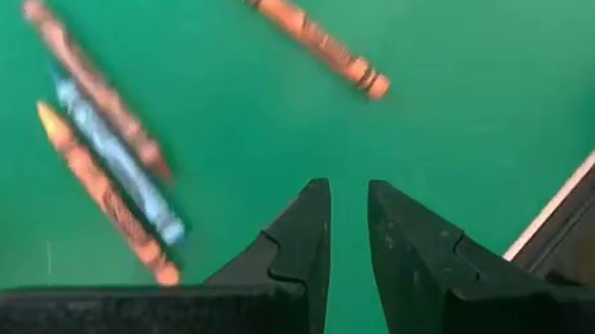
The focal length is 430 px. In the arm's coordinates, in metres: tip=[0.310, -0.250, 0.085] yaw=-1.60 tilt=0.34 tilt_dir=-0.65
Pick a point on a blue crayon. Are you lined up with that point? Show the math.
Blue crayon: pixel (145, 193)
Going straight down, the gripper lands at: (296, 152)
Gap right in the image ≈ -0.065 m
Gap up in the image ≈ -0.015 m
Image right, in the arm's axes = (cos(yaw), sin(yaw)) = (cos(-1.60), sin(-1.60)) = (-0.029, -1.000)
Image up, in the arm's axes = (-sin(yaw), cos(yaw)) = (1.000, -0.029)
Move = gap right × image right + gap up × image up = -0.065 × (-0.029, -1.000) + (-0.015) × (1.000, -0.029) = (-0.013, 0.065) m
New position = tip + move = (0.310, -0.250) + (-0.013, 0.065) = (0.297, -0.185) m
Length of the move = √((-0.013)² + 0.065²) = 0.066 m
Lined up (within 0.02 m)? 0.066 ≥ 0.02, so no
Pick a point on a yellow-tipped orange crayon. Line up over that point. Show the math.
Yellow-tipped orange crayon: pixel (84, 166)
Going straight down, the gripper lands at: (296, 152)
Gap right in the image ≈ -0.089 m
Gap up in the image ≈ -0.003 m
Image right, in the arm's axes = (cos(yaw), sin(yaw)) = (cos(-1.60), sin(-1.60)) = (-0.029, -1.000)
Image up, in the arm's axes = (-sin(yaw), cos(yaw)) = (1.000, -0.029)
Move = gap right × image right + gap up × image up = -0.089 × (-0.029, -1.000) + (-0.003) × (1.000, -0.029) = (0.000, 0.089) m
New position = tip + move = (0.310, -0.250) + (0.000, 0.089) = (0.310, -0.161) m
Length of the move = √(0.000² + 0.089²) = 0.089 m
Lined up before the move (within 0.02 m)? 0.089 ≥ 0.02, so no
